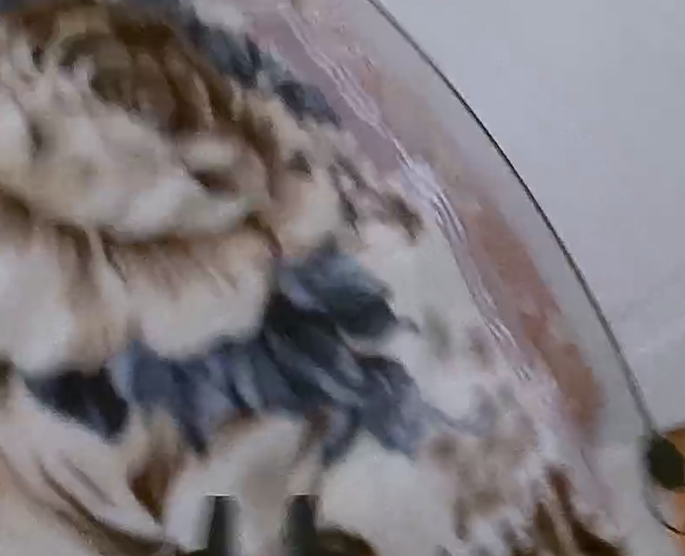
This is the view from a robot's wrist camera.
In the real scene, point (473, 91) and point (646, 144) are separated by 177mm, point to point.
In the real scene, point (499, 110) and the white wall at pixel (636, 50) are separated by 160mm, point to point.
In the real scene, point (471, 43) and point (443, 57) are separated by 35mm, point to point.
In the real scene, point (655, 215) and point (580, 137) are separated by 103mm, point to point.
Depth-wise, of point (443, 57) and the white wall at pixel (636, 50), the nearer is the white wall at pixel (636, 50).
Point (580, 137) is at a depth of 460mm.
